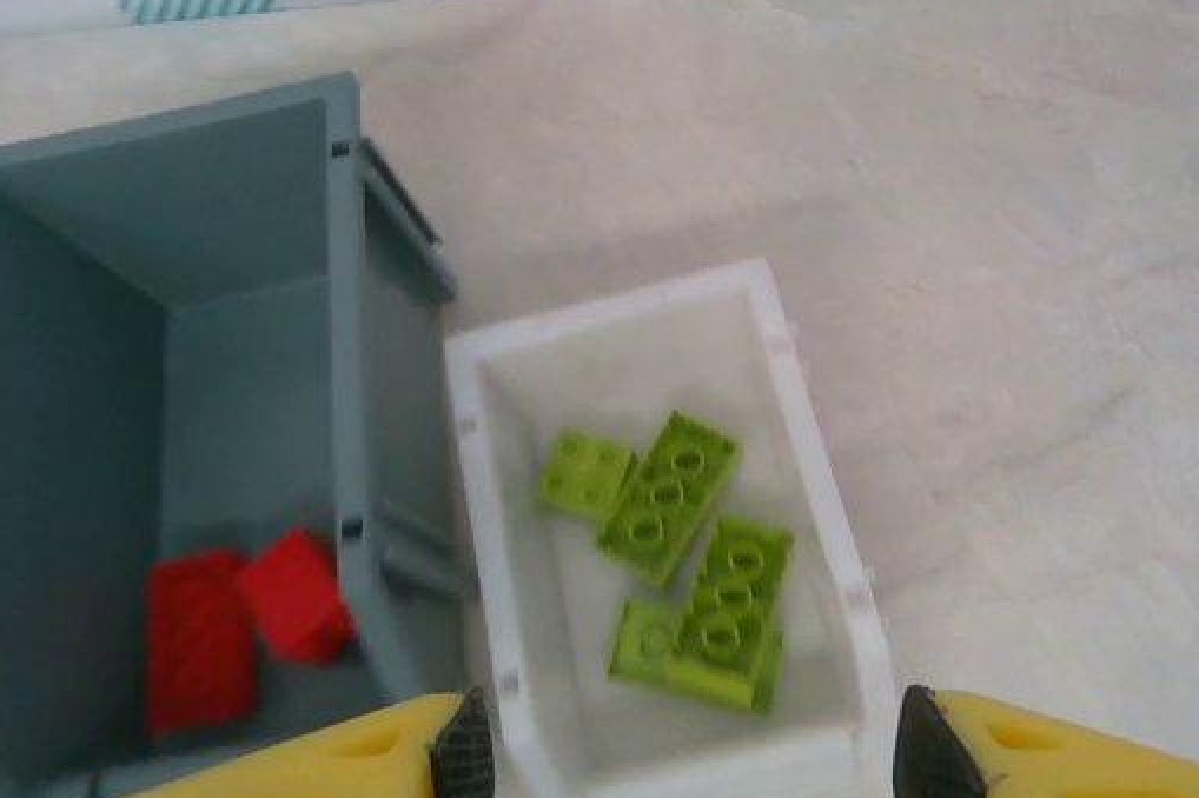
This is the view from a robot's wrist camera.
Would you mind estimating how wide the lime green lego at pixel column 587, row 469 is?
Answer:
31 millimetres
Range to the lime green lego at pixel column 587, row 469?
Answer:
367 millimetres
